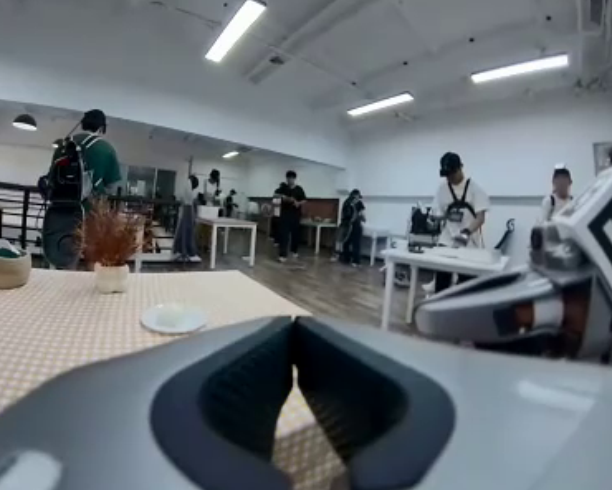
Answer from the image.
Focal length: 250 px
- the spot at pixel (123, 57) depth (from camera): 2.268 m
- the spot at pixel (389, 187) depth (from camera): 4.838 m
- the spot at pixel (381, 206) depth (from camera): 5.039 m
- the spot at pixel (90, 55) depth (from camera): 1.978 m
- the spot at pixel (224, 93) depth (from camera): 3.380 m
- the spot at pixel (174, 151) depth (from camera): 5.211 m
